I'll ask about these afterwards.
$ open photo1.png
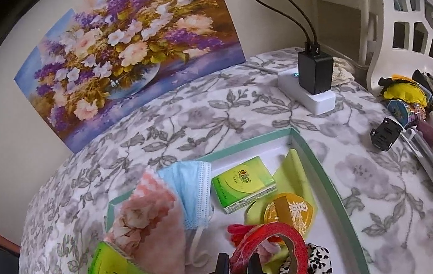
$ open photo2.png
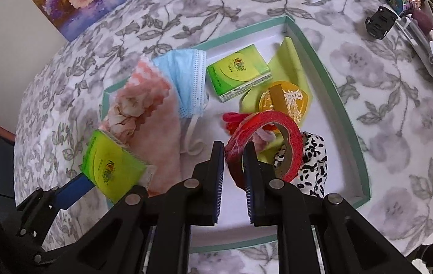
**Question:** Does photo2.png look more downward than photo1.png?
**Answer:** yes

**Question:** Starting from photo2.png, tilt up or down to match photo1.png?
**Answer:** up

